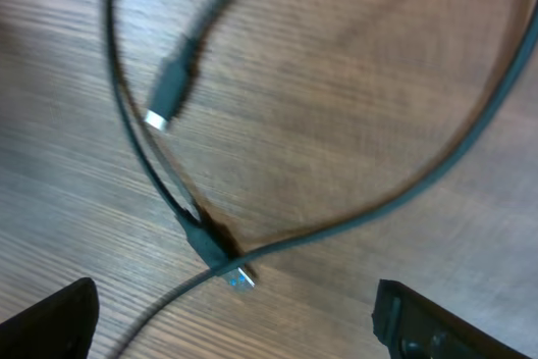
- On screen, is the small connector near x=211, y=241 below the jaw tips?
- No.
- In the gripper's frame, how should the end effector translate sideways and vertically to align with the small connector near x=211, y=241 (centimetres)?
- It's 1.4 cm to the left and 2.2 cm down in the gripper's frame.
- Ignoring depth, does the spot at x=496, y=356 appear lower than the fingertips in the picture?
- Yes.
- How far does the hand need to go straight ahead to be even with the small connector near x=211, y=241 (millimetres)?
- Roughly 56 mm.
